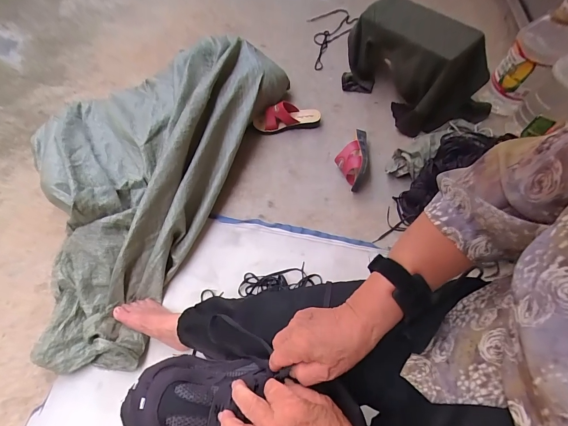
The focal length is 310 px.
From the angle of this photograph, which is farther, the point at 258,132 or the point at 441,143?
the point at 258,132

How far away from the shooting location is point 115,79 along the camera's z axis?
1.44m

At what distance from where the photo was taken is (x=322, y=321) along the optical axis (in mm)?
317

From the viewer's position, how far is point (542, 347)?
19.6 cm

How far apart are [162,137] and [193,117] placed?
0.13 metres

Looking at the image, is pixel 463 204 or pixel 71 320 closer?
pixel 463 204

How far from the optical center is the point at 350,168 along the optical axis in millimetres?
951

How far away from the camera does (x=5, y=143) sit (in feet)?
3.72

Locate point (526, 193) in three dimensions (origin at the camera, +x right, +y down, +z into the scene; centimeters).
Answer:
(21.0, -1.7, 26.5)

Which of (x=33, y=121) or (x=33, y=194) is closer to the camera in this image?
(x=33, y=194)

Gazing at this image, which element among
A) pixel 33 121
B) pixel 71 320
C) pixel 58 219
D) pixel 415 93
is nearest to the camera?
pixel 71 320

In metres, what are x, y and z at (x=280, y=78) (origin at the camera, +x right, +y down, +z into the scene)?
(-0.012, -0.512, 1.169)

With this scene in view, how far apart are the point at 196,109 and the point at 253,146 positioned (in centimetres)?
24.0

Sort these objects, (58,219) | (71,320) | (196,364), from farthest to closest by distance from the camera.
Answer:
1. (58,219)
2. (71,320)
3. (196,364)

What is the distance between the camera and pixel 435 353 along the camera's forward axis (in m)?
0.33

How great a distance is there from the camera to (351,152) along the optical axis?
0.95m

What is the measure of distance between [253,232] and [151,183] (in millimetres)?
302

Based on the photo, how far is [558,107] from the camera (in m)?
0.87

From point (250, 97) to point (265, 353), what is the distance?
846 mm

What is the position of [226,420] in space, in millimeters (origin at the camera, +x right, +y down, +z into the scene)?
(-56, 205, 303)

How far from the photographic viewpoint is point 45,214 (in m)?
0.94

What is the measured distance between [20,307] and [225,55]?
0.93 meters

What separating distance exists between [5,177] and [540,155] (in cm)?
141.2
